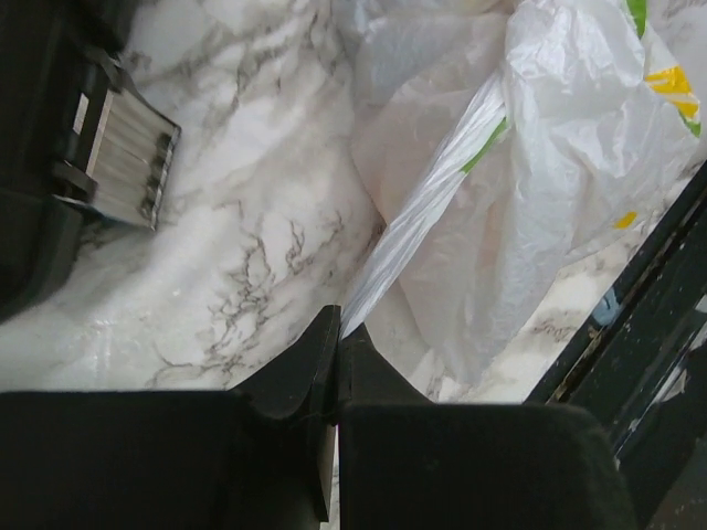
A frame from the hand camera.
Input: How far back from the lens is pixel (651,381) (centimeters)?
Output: Estimated at 35.5 centimeters.
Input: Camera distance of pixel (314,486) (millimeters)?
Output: Maybe 71 millimeters.
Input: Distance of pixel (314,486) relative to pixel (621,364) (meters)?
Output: Straight line: 0.360 meters.
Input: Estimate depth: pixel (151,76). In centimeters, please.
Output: Approximately 26.8 centimeters.
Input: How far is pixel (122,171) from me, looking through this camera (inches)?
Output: Depth: 8.7 inches.
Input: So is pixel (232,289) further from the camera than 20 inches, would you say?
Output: no
